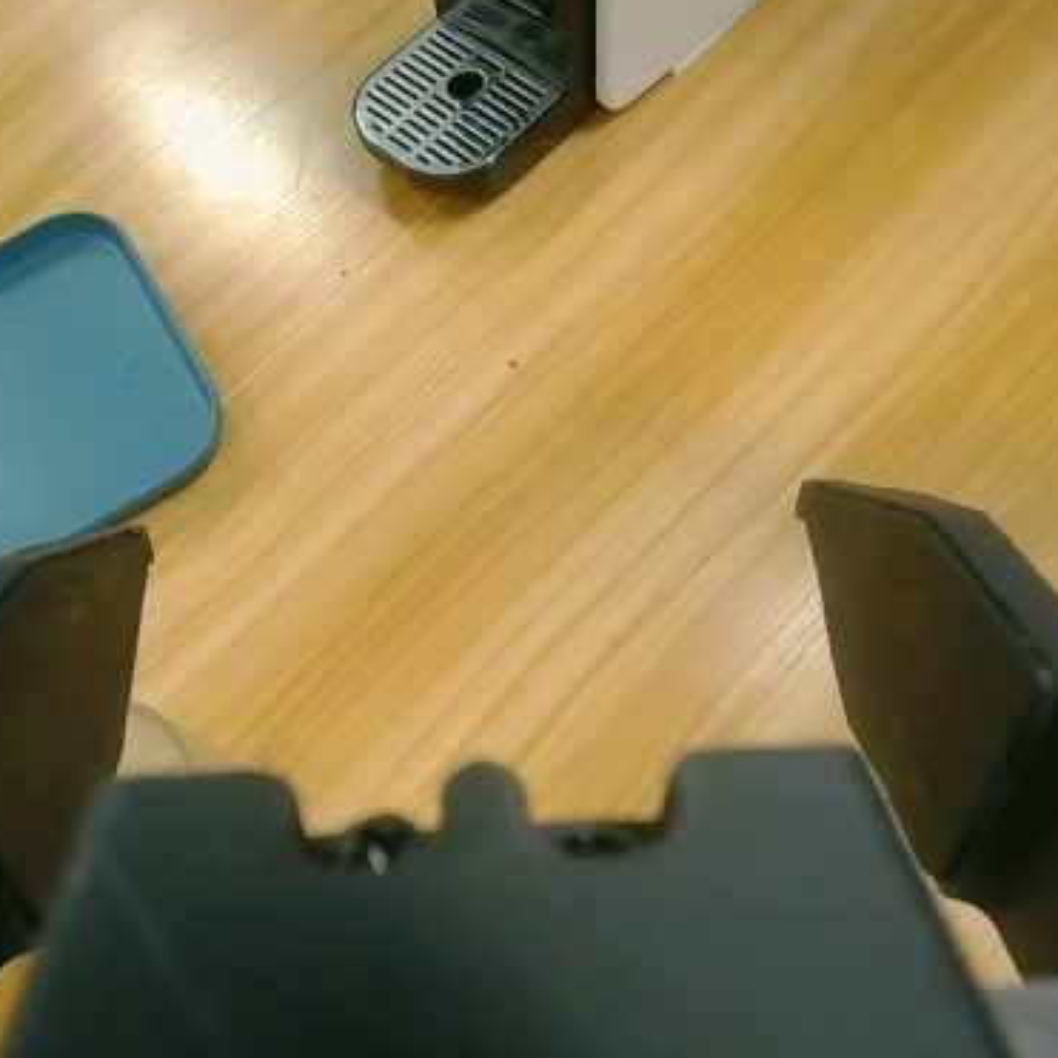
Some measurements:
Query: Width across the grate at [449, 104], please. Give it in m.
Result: The grate at [449, 104]: about 0.073m.
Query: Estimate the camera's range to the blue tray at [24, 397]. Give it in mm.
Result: Its depth is about 400mm.
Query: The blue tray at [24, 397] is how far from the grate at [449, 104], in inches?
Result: Around 9.5in, point to point.
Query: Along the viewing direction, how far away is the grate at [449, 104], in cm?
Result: 39.1cm.
